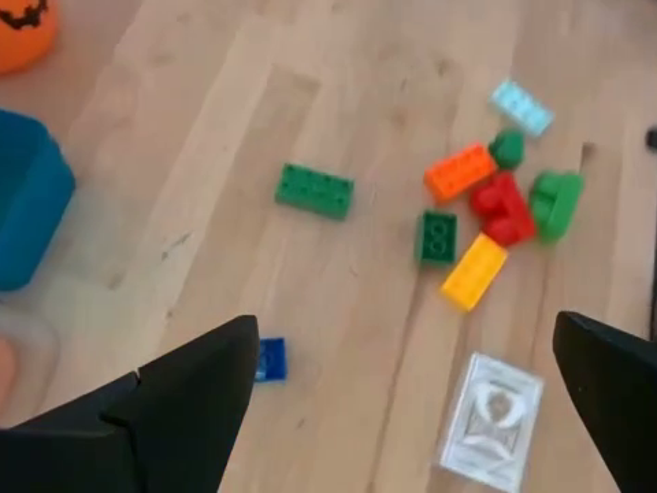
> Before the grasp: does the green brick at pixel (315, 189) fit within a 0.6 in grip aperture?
No
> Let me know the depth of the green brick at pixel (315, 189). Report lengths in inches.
15.1 in
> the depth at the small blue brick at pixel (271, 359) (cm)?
33.4 cm
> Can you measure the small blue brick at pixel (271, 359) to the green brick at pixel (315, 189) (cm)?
14.6 cm
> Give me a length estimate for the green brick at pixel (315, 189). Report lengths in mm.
63 mm
